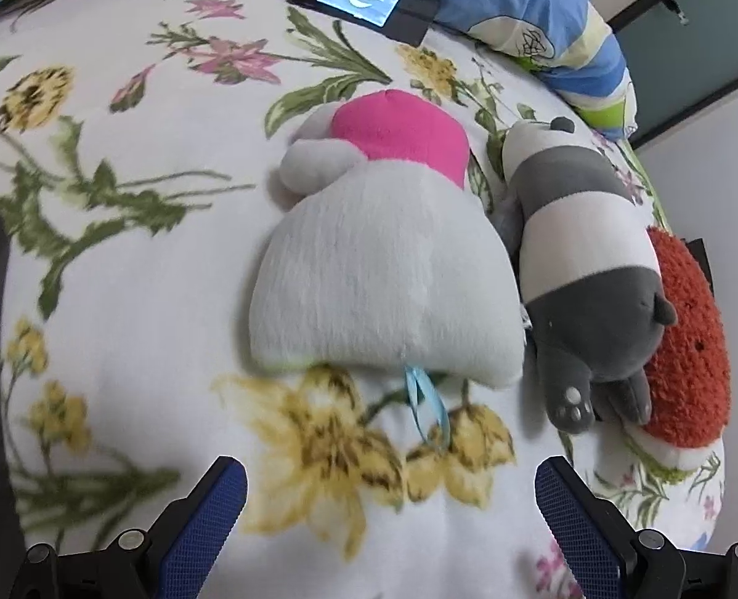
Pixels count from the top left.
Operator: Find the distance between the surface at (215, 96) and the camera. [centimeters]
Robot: About 23 centimeters.
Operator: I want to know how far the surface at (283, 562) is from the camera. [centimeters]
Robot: Its depth is about 15 centimeters.
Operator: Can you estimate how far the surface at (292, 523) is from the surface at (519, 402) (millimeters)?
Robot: They're about 165 millimeters apart.
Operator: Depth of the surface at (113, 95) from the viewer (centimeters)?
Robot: 20 centimeters.
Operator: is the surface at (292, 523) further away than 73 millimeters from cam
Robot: Yes
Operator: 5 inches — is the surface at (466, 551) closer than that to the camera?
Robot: No
